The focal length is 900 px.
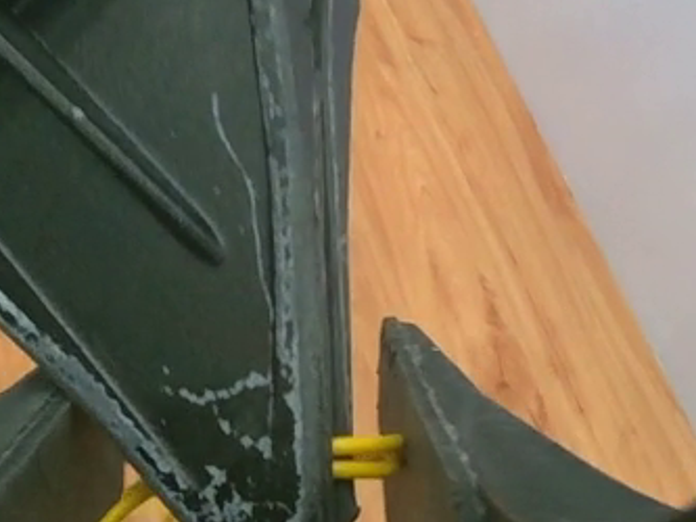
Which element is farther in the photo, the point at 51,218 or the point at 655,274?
the point at 655,274

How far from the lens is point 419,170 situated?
0.72 metres

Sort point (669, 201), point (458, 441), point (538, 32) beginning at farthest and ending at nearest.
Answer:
point (538, 32) → point (669, 201) → point (458, 441)

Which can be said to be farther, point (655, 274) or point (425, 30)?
point (425, 30)

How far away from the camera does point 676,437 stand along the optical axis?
0.69m

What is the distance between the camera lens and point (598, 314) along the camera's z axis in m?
0.72

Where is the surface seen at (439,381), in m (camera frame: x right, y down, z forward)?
(0.011, 0.015, 0.113)

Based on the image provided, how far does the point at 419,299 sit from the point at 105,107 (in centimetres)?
55.6

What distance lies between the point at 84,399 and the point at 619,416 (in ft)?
2.05

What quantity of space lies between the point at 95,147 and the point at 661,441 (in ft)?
2.13

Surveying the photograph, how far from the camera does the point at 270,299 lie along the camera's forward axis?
10.0cm

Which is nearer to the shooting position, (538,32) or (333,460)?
(333,460)

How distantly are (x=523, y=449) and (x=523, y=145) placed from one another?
28.49 inches

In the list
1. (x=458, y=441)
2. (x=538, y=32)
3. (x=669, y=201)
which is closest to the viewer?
(x=458, y=441)

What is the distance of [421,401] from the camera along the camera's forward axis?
0.10 meters

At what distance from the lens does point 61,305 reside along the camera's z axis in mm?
106

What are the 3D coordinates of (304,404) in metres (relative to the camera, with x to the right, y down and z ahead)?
(-0.005, 0.015, 0.097)

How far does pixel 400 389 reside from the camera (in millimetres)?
113

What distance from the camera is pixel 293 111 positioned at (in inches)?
3.88

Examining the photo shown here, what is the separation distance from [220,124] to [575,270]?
665 mm

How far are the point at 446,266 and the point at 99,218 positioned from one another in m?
0.59

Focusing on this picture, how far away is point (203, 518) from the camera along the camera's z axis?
9.9 centimetres

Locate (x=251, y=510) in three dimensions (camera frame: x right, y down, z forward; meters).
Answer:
(-0.011, 0.027, 0.098)
